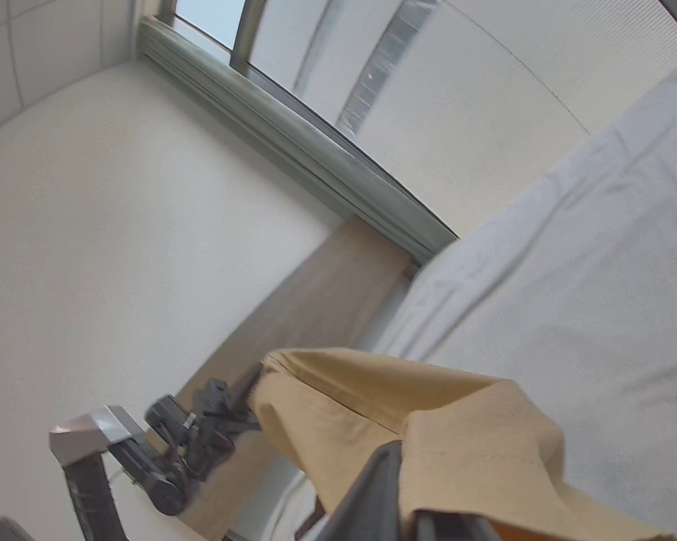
Find the distance between the point at (658,279) and the camera. 21 cm
Compute the depth difference, the point at (367,198) minus the point at (508,119). 46 cm
If I'm looking through this camera, how far away is the point at (267,214)? 148 cm
Is it the case that the point at (379,169) lies farther from the camera than the point at (169,322)? yes
Depth reading at the point at (462,224)? 134 cm
